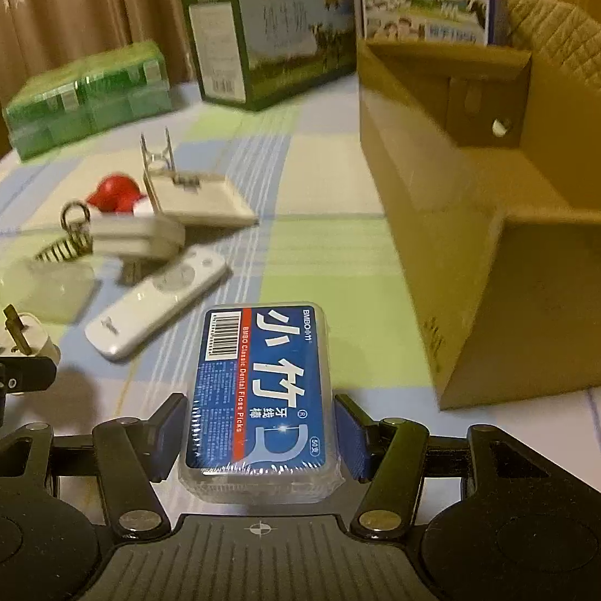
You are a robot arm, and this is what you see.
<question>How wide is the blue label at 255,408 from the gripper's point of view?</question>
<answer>0.042 metres</answer>
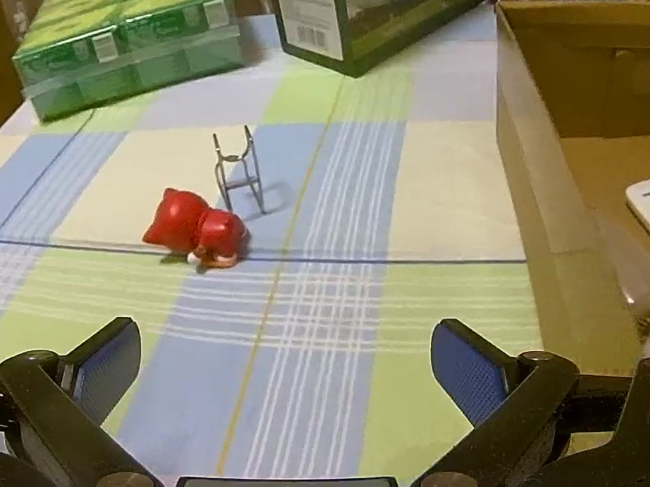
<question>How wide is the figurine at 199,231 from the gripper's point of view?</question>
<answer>0.042 metres</answer>
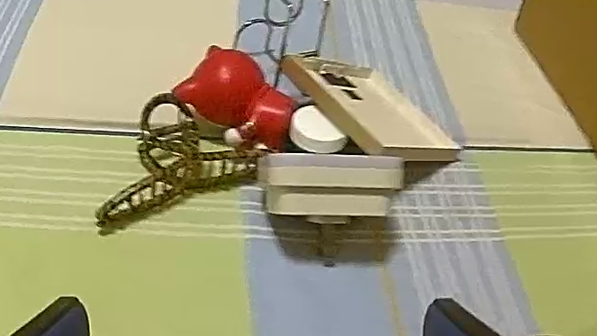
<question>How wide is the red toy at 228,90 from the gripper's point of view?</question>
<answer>0.036 metres</answer>
